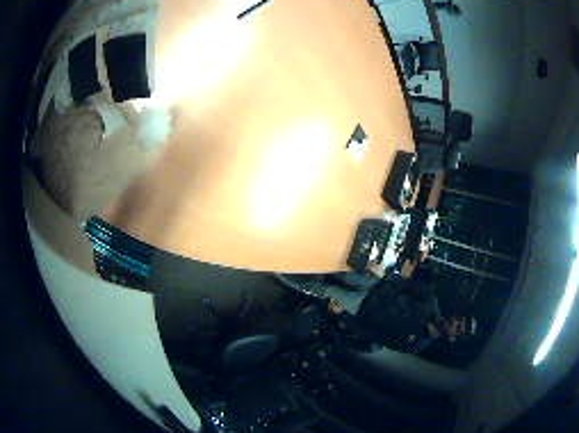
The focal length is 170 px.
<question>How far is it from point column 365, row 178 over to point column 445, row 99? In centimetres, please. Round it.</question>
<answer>272 cm</answer>
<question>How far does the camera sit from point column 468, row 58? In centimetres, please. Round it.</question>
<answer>73 cm</answer>
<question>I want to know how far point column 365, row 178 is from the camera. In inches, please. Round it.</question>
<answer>36 in</answer>
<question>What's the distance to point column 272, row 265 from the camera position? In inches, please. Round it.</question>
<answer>28 in</answer>
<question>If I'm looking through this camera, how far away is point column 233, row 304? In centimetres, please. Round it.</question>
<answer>174 cm</answer>
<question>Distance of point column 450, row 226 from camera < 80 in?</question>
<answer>No</answer>
